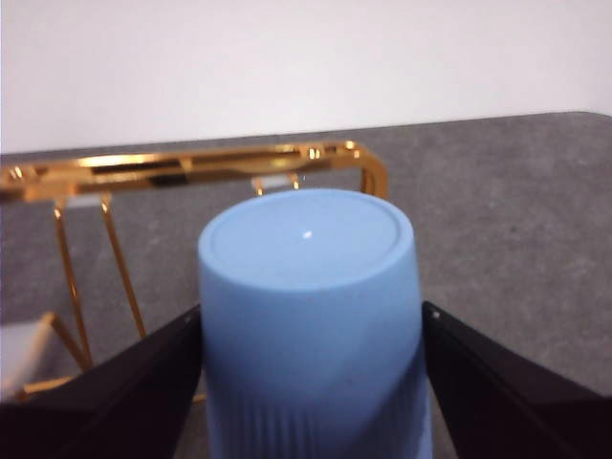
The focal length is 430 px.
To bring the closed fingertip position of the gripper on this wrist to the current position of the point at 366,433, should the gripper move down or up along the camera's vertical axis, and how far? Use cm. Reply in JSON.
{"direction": "down", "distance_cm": 2.1}

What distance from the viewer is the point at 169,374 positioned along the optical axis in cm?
10.3

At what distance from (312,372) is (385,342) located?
0.061 feet

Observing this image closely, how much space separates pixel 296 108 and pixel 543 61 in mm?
378

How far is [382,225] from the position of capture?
0.367ft

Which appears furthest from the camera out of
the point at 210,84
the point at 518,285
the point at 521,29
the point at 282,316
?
the point at 521,29

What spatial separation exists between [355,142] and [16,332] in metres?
0.534

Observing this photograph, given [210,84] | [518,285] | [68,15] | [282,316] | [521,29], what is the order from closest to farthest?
[282,316]
[518,285]
[68,15]
[210,84]
[521,29]

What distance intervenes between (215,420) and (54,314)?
0.269 metres

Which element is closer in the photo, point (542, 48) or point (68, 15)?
point (68, 15)

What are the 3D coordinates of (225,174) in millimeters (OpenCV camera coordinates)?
(-29, -18, 141)

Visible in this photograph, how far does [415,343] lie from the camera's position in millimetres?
111

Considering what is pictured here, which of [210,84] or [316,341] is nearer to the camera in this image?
[316,341]

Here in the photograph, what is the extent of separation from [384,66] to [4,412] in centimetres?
61.0

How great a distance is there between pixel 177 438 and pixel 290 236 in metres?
0.058

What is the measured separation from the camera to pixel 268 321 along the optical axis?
9.4 cm

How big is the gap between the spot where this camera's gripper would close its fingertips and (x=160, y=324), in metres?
0.223

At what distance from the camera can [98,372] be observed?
9.0cm

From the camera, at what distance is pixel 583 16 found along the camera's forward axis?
62.1 cm

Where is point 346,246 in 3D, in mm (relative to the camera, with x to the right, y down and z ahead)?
(8, 4, 104)

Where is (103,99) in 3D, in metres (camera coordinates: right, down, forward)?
(-0.255, -0.159, 0.532)

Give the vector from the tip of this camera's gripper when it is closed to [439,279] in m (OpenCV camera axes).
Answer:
(0.109, 0.016, 0.243)

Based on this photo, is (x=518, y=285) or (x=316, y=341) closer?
(x=316, y=341)

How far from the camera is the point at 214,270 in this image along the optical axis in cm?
9.9

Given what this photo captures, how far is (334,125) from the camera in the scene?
24.71 inches

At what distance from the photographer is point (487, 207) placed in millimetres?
479

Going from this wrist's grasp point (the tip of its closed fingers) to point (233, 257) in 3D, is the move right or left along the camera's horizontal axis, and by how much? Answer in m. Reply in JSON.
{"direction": "left", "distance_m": 0.019}
